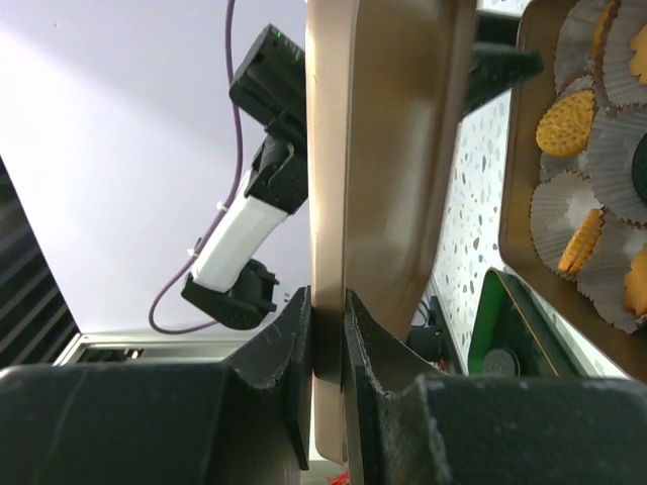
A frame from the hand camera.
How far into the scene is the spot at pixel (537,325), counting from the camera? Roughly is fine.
It's about 35cm away.

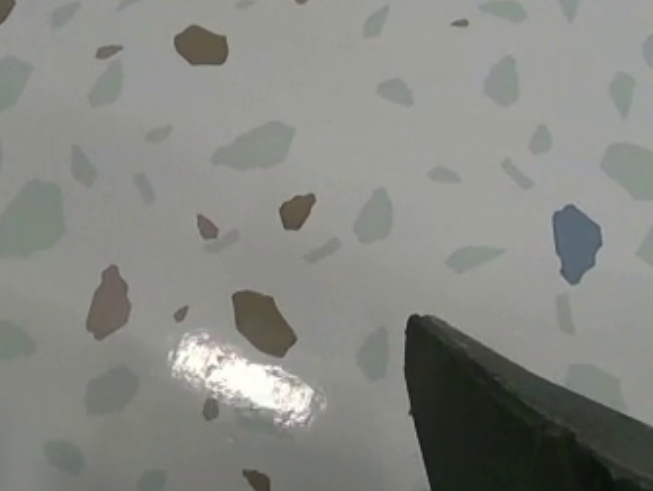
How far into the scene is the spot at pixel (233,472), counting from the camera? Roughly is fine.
It's about 19cm away.

